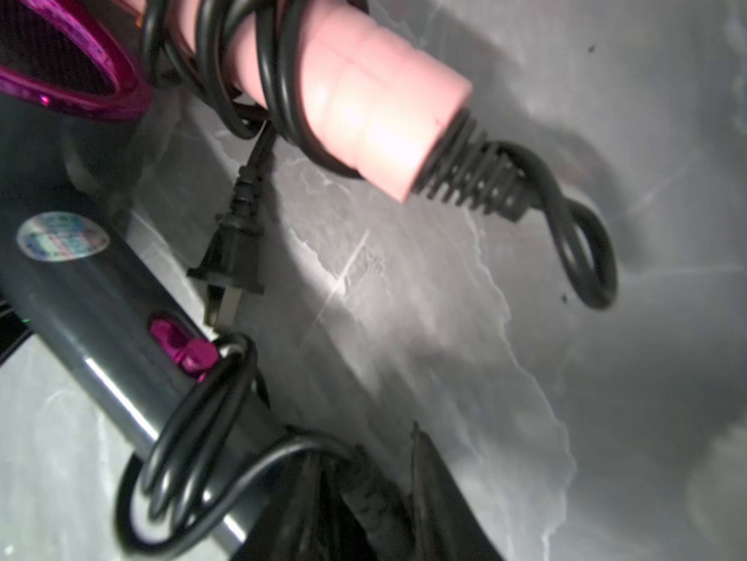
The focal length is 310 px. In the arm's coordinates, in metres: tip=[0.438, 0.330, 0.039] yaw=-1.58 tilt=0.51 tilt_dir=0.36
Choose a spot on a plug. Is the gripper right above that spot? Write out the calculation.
Plug: at (230, 263)
Where the gripper would land: (368, 420)
Offset right in the picture ≈ -0.044 m
Offset up in the picture ≈ 0.054 m
Picture right, in the arm's axes = (cos(yaw), sin(yaw)) = (cos(-1.58), sin(-1.58)) = (-0.009, -1.000)
Picture up, in the arm's axes = (-sin(yaw), cos(yaw)) = (1.000, -0.009)
Move = offset right × picture right + offset up × picture up = -0.044 × (-0.009, -1.000) + 0.054 × (1.000, -0.009) = (0.054, 0.044) m
Target = tip + move = (0.438, 0.330) + (0.054, 0.044) = (0.492, 0.374) m
Distance to move = √(0.054² + 0.044²) = 0.070 m
Lined up (within 0.02 m)? 0.070 ≥ 0.02, so no
